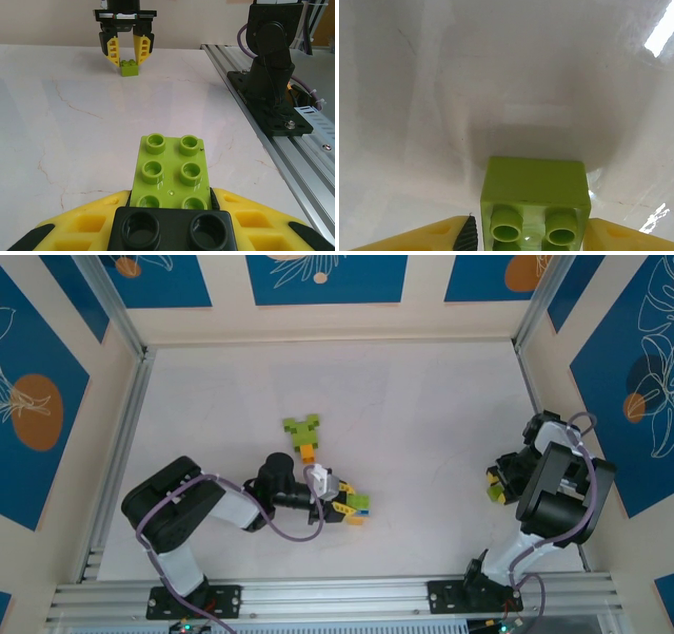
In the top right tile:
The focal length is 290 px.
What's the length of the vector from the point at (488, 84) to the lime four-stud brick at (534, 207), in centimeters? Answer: 3.7 cm.
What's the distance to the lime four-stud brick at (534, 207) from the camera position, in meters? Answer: 0.080 m.
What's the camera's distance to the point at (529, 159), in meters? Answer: 0.092 m.
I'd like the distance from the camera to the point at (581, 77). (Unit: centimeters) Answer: 7.4 cm.
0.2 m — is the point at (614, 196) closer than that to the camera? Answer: Yes.
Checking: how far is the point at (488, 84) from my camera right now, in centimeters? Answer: 7.8 cm.
